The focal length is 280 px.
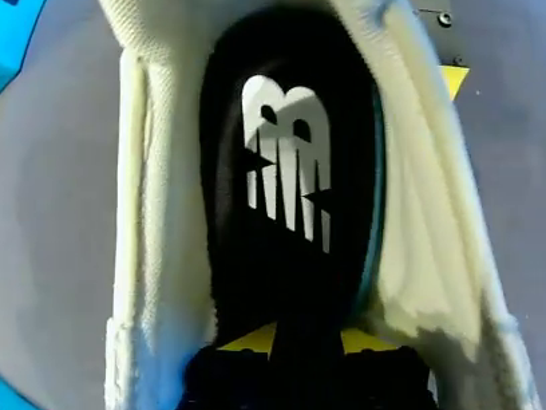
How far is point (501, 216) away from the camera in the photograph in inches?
4.37

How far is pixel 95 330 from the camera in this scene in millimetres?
162

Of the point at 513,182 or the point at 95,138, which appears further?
the point at 95,138

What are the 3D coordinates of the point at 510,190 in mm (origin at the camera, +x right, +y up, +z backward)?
(123, 9, -110)

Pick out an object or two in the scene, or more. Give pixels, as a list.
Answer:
- black logo-printed insole [285,182]

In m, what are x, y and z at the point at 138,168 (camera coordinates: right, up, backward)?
(-0.029, 0.008, -0.056)

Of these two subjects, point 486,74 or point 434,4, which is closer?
point 434,4

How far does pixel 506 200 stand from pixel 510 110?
0.05 m

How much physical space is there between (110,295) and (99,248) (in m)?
0.03

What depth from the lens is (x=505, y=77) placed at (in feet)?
0.35

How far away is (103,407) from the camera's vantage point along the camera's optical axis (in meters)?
0.17

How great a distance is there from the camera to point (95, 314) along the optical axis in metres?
0.16

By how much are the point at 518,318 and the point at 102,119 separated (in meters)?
0.28

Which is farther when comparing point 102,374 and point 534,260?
point 102,374

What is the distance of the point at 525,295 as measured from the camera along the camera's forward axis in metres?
0.11

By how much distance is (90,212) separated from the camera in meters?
0.16

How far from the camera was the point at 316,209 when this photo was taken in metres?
0.10

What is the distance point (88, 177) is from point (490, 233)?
0.787ft
